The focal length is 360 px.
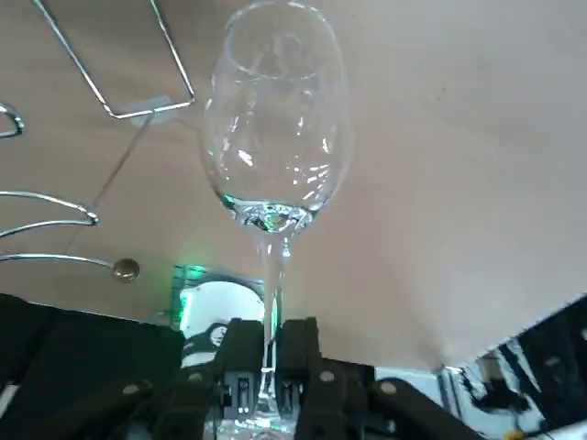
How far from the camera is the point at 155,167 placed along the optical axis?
0.515m

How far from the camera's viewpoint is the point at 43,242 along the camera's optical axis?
2.134 feet

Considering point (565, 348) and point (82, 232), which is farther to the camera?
point (565, 348)

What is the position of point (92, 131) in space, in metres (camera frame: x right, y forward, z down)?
(-0.276, 0.475, -0.125)

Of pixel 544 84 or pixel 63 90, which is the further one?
pixel 63 90

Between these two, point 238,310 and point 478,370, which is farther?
point 478,370

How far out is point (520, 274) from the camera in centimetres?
65.9

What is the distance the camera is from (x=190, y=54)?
397mm

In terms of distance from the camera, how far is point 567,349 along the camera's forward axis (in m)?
1.577

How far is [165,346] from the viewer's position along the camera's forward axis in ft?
3.006

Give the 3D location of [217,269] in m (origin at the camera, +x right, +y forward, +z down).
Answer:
(-0.153, 0.691, 0.090)

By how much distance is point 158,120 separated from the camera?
0.459 meters

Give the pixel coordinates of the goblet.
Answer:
[275, 137]

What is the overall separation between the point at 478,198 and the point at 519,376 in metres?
1.925

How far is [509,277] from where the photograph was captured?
665 mm

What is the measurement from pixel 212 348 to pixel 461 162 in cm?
49.6

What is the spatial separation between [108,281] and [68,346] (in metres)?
0.608

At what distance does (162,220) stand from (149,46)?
0.287 meters
